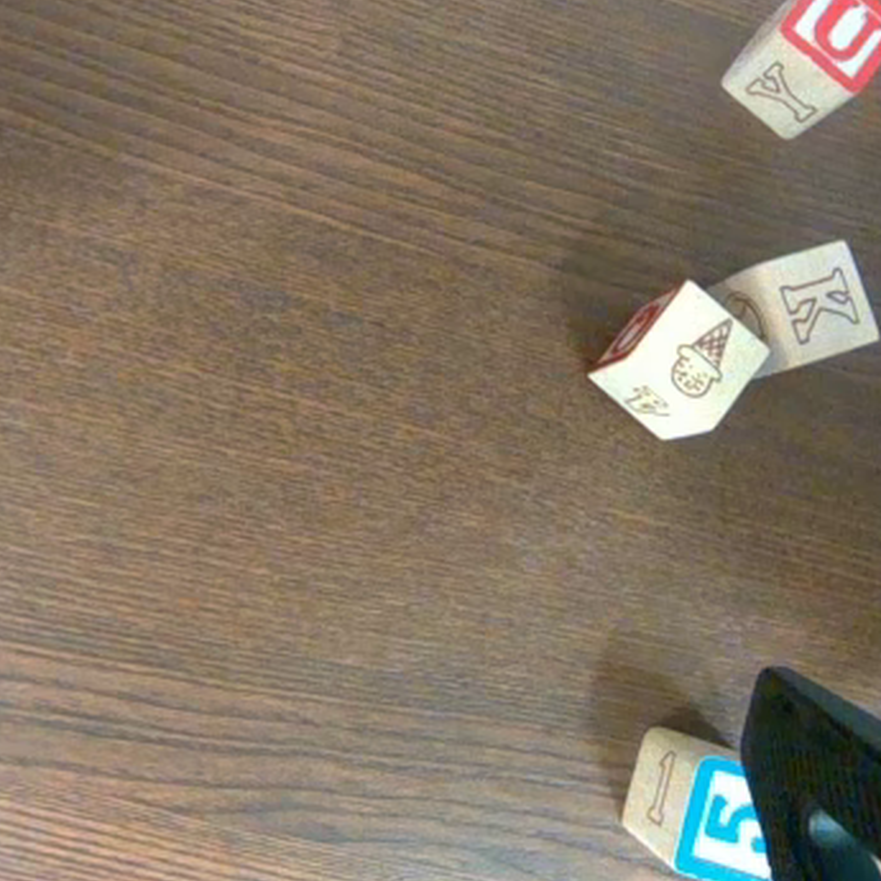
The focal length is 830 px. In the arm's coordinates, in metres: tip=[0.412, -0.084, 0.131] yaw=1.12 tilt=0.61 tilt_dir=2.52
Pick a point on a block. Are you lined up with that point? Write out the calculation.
Block: at (683, 358)
Where the gripper would land if lowered vertically: (299, 617)
Gap right in the image ≈ 0.099 m
Gap up in the image ≈ 0.070 m
Image right, in the arm's axes = (cos(yaw), sin(yaw)) = (cos(1.12), sin(1.12)) = (0.436, 0.900)
Image up, in the arm's axes = (-sin(yaw), cos(yaw)) = (-0.900, 0.436)
Move = gap right × image right + gap up × image up = 0.099 × (0.436, 0.900) + 0.070 × (-0.900, 0.436) = (-0.020, 0.120) m
New position = tip + move = (0.412, -0.084) + (-0.020, 0.120) = (0.392, 0.036) m
Distance to move = √((-0.020)² + 0.120²) = 0.122 m
Lined up (within 0.02 m)? 0.122 ≥ 0.02, so no
